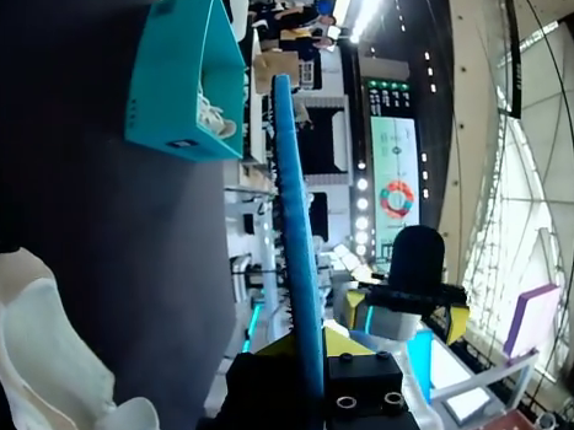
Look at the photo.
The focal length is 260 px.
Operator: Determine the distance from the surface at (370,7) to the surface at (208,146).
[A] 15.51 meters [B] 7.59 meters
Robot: B
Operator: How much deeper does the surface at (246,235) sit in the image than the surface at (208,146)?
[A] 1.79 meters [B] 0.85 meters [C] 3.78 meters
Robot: C
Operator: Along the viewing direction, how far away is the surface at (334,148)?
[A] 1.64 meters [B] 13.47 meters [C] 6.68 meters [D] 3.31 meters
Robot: C
